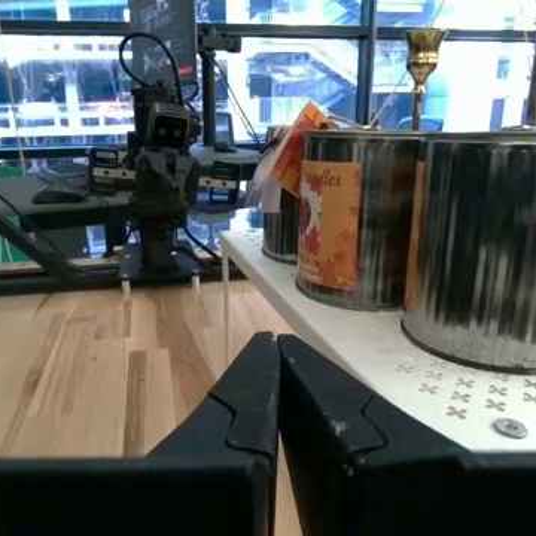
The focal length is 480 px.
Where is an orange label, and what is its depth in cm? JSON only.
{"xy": [328, 225], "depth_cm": 25.3}
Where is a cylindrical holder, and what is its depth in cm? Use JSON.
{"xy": [517, 186], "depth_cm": 17.3}
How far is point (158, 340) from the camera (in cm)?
57.5
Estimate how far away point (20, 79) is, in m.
3.257
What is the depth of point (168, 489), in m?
0.034
